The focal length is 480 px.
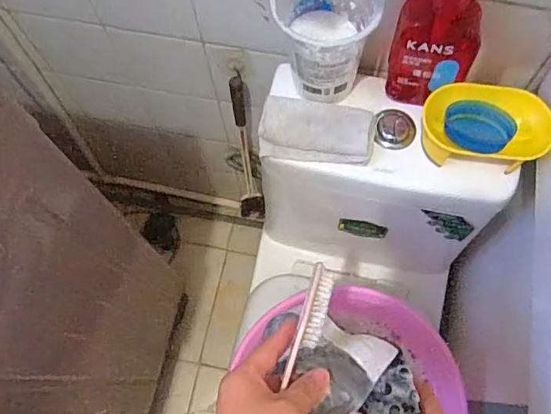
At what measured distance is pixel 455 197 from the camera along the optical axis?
0.646m

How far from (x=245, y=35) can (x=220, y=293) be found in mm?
819

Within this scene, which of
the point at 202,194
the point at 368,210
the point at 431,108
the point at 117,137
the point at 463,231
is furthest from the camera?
the point at 202,194

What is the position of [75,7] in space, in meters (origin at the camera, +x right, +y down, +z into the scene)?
(-0.293, -0.293, 0.720)

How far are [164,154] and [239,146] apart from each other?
0.328m

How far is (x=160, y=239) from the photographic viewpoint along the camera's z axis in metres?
1.397

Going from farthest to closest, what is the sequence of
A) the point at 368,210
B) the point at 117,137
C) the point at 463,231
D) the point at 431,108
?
1. the point at 117,137
2. the point at 368,210
3. the point at 463,231
4. the point at 431,108

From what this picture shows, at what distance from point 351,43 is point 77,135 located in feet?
2.808

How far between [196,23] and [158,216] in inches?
30.83

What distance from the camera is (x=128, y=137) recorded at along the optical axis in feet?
3.871

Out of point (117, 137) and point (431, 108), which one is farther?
point (117, 137)

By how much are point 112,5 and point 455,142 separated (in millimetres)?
521

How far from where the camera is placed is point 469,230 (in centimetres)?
67.8

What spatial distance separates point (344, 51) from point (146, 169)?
0.869m

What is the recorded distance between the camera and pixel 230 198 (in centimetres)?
131.9

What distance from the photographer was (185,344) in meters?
1.275

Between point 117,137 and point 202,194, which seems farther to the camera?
point 202,194

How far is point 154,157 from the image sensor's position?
1238 mm

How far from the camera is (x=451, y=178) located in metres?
0.640

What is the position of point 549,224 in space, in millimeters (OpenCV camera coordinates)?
(310, 20, 534)

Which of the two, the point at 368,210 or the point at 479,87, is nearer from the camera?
the point at 479,87

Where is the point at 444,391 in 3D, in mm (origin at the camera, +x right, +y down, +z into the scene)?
(240, 262, 675)

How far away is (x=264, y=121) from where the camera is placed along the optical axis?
615 millimetres
